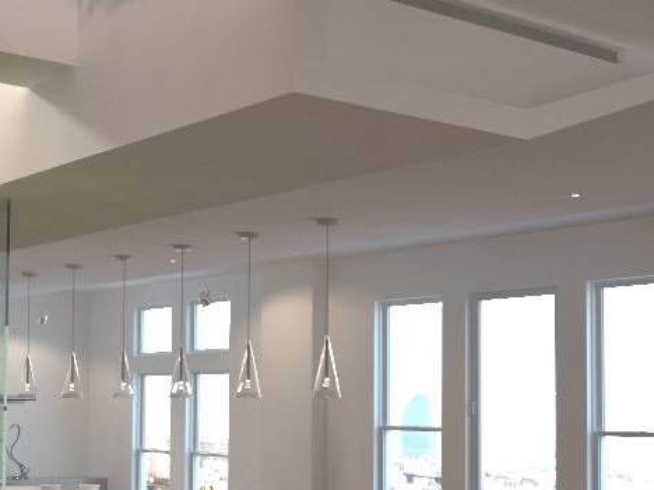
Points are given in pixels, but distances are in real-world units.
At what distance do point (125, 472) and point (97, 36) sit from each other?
30.1ft

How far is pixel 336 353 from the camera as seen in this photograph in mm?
10163

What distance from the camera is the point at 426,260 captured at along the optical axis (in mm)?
9461

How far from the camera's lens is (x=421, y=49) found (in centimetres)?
364

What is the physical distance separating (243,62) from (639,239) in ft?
17.1

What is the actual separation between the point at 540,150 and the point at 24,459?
890 cm

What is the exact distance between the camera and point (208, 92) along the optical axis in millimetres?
3431

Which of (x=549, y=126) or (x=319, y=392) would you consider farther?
(x=319, y=392)

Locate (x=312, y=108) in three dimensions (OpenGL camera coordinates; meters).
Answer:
(-0.04, 0.36, -3.31)

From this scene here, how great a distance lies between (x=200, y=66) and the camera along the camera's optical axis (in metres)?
3.47

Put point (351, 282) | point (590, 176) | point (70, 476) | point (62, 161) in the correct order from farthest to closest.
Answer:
1. point (70, 476)
2. point (351, 282)
3. point (590, 176)
4. point (62, 161)

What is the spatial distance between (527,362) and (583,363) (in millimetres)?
549

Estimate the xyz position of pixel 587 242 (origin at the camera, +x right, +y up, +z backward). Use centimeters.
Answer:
(172, 1, -834)

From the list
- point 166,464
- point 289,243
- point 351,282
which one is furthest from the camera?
point 166,464

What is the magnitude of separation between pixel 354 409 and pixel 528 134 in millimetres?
6444

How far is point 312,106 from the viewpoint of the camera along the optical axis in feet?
10.8

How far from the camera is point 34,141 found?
4221 millimetres

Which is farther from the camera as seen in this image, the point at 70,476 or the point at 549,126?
the point at 70,476

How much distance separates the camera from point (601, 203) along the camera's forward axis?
252 inches

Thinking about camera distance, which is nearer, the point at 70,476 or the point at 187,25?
the point at 187,25

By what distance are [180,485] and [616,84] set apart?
852 centimetres

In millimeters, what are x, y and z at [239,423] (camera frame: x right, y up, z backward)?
(-788, -1614, -11082)

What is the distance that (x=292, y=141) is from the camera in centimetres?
372
